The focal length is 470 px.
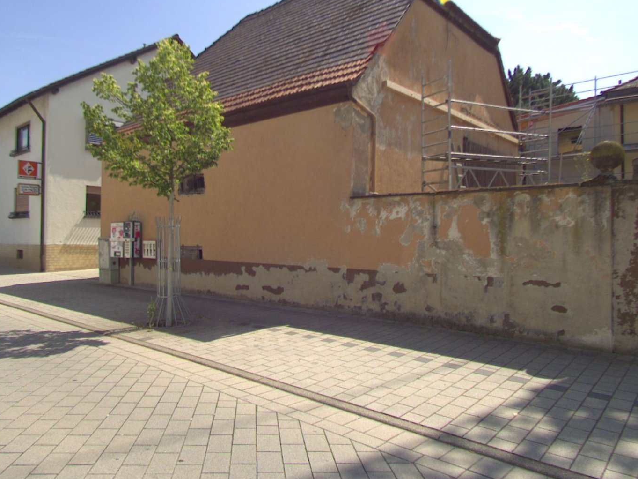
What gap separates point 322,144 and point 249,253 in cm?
290

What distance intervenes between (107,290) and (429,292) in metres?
8.65

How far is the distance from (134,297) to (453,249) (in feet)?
24.0

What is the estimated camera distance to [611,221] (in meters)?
6.30

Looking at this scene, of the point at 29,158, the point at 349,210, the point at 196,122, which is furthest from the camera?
the point at 29,158

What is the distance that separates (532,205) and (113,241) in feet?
36.2

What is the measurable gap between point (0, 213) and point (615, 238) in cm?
2389

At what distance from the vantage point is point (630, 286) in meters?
6.27

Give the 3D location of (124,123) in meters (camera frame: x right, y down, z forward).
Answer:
(-8.66, -5.04, 19.88)

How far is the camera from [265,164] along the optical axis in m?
10.00

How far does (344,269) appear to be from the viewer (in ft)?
28.9

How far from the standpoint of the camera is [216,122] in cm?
737

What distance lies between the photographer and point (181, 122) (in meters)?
8.16

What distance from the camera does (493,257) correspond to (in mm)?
7184

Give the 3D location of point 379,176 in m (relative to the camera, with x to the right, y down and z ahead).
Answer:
(1.18, -1.22, 9.42)

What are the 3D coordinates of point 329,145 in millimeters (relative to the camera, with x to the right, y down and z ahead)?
(196, -1757, 8976)

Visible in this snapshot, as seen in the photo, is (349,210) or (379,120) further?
(379,120)

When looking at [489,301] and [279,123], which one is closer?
[489,301]

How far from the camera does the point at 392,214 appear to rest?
26.7 ft

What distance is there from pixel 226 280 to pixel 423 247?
4937mm

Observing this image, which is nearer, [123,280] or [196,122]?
[196,122]

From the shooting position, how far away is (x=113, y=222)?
1324 cm

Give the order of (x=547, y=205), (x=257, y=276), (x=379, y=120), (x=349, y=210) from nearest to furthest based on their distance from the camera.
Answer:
(x=547, y=205) < (x=349, y=210) < (x=379, y=120) < (x=257, y=276)
